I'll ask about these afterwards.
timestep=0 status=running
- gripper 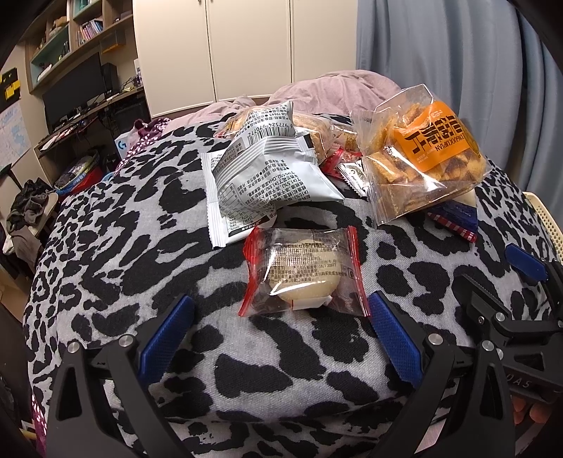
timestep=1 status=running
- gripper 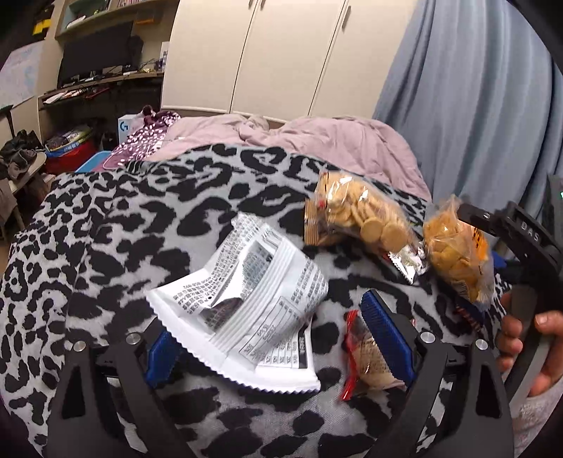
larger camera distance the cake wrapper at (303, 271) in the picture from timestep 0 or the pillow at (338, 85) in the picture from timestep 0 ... The pillow
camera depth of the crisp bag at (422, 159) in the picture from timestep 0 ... 0.13 m
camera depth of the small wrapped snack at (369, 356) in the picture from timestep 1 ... 0.10 m
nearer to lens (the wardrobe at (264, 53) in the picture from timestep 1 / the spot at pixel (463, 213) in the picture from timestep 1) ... The spot at pixel (463, 213) in the picture from timestep 1
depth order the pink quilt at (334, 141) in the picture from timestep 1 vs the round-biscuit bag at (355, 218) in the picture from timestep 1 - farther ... The pink quilt
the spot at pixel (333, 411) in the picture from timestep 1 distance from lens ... 0.09 m
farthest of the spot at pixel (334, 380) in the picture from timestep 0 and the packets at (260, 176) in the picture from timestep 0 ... The packets at (260, 176) in the picture from timestep 0
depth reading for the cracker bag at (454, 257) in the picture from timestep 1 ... 0.15 m
